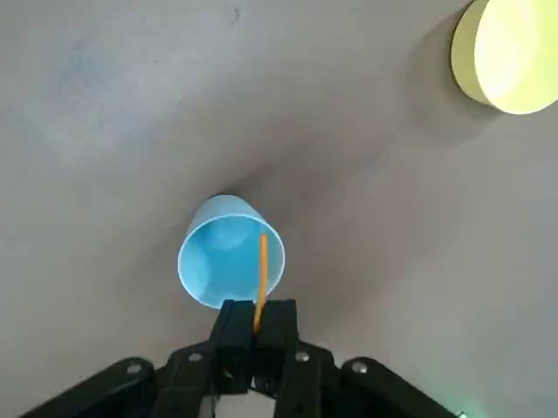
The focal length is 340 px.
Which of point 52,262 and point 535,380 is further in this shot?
point 535,380

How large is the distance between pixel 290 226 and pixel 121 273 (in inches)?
6.41

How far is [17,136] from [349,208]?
0.29 m

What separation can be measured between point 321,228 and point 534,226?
27.5 centimetres

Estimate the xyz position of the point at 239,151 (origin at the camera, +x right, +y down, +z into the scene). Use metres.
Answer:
(-0.037, -0.053, 0.296)

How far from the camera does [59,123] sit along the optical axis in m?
0.26

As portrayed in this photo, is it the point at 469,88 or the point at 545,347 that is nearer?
the point at 469,88

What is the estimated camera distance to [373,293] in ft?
1.25

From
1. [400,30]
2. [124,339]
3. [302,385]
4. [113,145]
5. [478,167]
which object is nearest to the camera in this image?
[302,385]

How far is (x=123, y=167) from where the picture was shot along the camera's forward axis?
0.28m

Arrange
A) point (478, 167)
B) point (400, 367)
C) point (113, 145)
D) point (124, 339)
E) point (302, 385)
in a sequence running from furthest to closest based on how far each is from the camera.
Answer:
point (400, 367)
point (478, 167)
point (124, 339)
point (113, 145)
point (302, 385)

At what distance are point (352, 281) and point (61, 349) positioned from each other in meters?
0.30

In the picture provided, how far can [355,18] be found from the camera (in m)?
0.28

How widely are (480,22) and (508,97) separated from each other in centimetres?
9.4

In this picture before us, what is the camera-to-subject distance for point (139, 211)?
0.961 ft

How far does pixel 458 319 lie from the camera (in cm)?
42.7

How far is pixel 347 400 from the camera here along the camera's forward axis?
97 millimetres

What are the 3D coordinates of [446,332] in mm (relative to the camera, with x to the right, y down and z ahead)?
(212, 154, 430)

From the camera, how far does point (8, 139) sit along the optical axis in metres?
0.25

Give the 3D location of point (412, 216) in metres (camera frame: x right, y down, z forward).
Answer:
(0.140, 0.004, 0.360)

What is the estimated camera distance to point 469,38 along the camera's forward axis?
0.905 feet

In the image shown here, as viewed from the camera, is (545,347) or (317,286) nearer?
(317,286)

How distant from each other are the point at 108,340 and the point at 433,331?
0.38 metres
